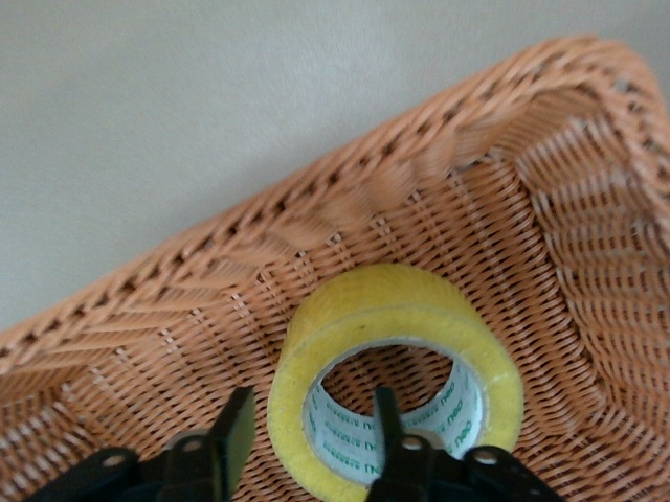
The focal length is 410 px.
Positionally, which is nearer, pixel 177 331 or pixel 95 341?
pixel 95 341

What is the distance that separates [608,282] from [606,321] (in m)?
0.03

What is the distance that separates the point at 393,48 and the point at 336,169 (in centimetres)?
8.1

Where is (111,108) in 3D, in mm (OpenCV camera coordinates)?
(-107, -69, 189)

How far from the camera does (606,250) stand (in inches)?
7.13

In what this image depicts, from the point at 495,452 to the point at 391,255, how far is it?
0.378 ft

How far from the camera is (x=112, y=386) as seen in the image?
0.23 meters

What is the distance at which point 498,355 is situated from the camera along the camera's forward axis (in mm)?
164

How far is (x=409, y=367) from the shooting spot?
226 mm

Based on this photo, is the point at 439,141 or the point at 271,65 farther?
the point at 271,65

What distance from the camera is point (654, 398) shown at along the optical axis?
20.6cm

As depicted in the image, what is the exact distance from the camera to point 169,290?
16.6 cm

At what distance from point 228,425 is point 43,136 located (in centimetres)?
16.6

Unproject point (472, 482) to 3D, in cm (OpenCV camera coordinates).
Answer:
(3.4, 5.8, 10.3)

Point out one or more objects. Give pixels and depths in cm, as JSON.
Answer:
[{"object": "tape", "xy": [392, 314], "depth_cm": 15.8}]

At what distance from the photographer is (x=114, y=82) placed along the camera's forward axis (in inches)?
7.32

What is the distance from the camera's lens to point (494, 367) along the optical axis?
165mm

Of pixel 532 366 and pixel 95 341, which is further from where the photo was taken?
pixel 532 366
